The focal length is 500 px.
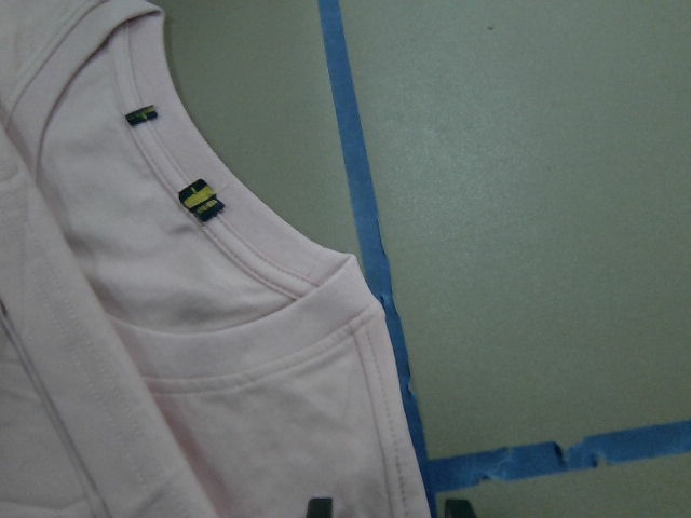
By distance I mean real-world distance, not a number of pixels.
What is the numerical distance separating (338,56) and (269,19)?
39 mm

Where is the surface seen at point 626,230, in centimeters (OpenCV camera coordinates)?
(10.9, -1.0, 19.4)

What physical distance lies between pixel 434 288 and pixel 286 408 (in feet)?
0.22

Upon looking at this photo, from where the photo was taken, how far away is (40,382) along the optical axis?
6.61 inches

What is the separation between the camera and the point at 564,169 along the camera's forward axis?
0.20 meters

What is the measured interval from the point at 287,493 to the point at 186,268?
86 millimetres

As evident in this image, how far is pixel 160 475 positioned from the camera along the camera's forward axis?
0.16 meters

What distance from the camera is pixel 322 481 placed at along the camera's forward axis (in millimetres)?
159

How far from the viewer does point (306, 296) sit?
0.18 meters

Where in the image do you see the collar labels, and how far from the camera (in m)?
[199, 199], 0.194 m

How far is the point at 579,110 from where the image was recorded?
216mm

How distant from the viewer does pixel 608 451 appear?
0.16 meters

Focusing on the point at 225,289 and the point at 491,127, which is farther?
the point at 491,127

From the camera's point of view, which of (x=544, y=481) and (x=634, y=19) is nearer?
(x=544, y=481)

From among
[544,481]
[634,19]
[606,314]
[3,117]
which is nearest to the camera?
[544,481]

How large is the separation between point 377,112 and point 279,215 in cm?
6.3

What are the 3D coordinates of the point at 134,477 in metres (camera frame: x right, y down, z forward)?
(-0.067, 0.070, 0.158)

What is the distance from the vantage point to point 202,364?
172 millimetres
